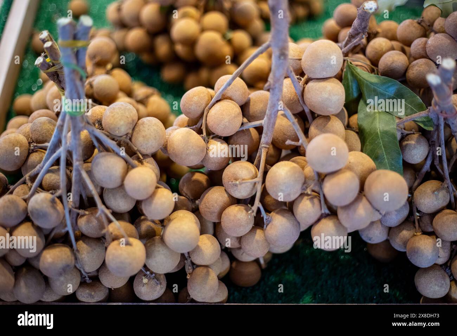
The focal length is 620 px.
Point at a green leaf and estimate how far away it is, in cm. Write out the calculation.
Pixel: (388, 95)
Edge pixels: (346, 69), (432, 123)
Apparent size = √((432 − 346)² + (123 − 69)²) = 102 px
Real size ≈ 6.2 cm
Depth = focal length × real size ÷ apparent size = 620 × 6.2 ÷ 102 = 37.7 cm
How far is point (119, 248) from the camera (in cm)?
32.3
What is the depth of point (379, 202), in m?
0.326
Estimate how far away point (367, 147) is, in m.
0.367
